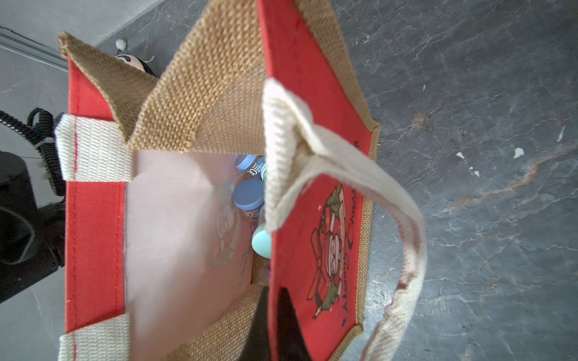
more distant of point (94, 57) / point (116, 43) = Point (116, 43).
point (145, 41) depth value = 46.3 centimetres.
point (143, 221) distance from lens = 15.2 centimetres.
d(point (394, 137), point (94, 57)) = 28.9 centimetres.
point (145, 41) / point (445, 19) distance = 56.3 centimetres.
